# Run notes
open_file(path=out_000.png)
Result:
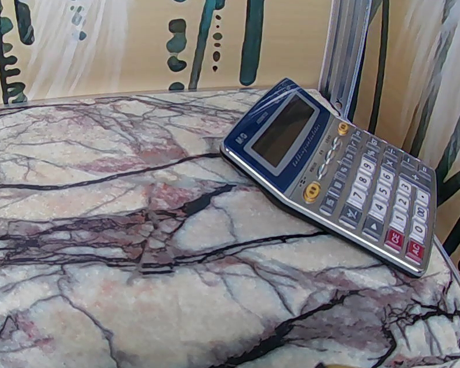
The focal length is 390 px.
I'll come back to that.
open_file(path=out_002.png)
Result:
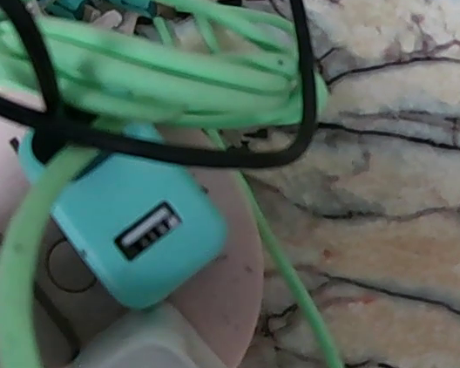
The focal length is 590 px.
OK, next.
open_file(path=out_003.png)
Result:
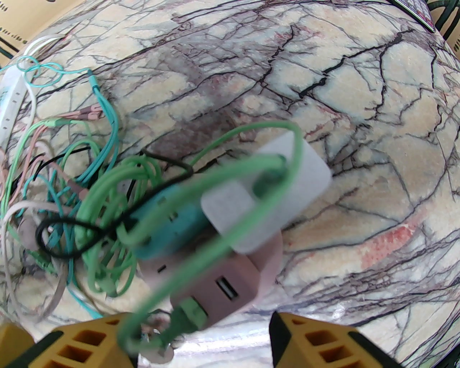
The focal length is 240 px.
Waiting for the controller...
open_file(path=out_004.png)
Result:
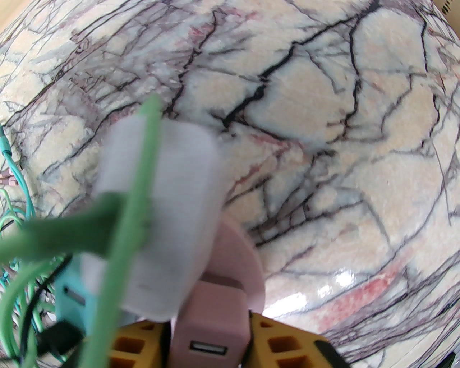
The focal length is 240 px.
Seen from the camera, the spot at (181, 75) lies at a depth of fifteen centimetres.
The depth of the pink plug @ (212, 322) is seven centimetres.
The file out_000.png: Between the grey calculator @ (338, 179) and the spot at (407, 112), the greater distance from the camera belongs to the spot at (407, 112).
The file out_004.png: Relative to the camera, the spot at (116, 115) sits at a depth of fifteen centimetres.
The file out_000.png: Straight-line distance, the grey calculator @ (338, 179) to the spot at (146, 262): fifteen centimetres.
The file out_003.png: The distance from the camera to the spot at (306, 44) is nineteen centimetres.
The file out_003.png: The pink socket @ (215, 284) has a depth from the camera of ten centimetres.
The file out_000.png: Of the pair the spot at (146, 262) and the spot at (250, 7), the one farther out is the spot at (250, 7).
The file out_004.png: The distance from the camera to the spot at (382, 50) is twelve centimetres.
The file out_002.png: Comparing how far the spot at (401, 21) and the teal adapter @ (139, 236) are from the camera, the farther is the spot at (401, 21).
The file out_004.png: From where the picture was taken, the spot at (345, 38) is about thirteen centimetres away.
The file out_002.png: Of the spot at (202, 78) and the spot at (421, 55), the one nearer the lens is the spot at (202, 78).
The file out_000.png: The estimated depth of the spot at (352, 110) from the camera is forty-nine centimetres.
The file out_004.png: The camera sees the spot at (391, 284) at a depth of twelve centimetres.
